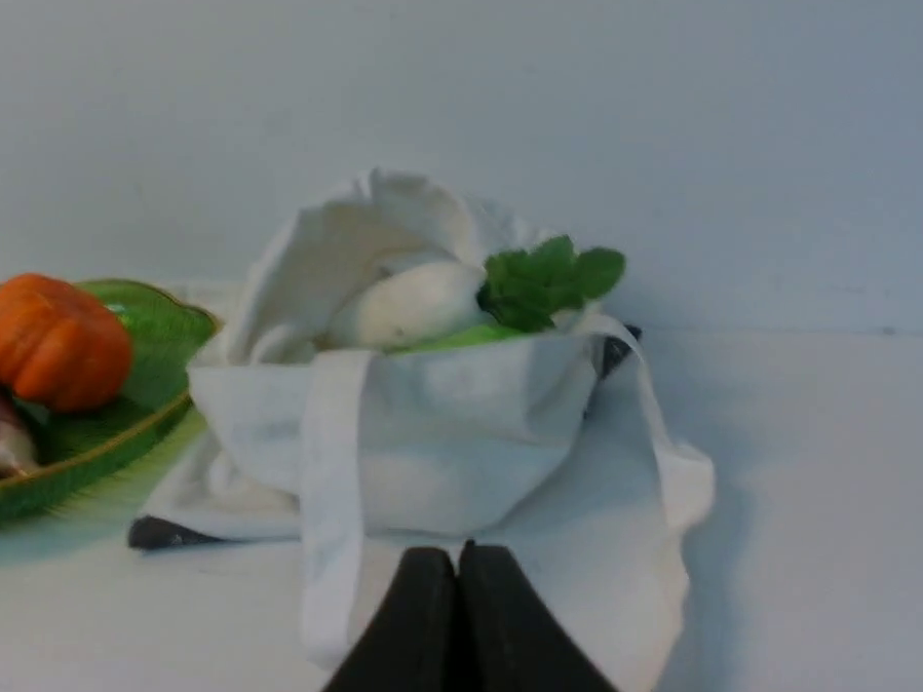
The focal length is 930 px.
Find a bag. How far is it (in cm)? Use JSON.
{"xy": [327, 440], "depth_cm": 34.2}
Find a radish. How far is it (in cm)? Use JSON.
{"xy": [445, 297], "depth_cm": 47.2}
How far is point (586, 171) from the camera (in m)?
0.546
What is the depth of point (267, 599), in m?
0.385
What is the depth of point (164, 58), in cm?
54.9
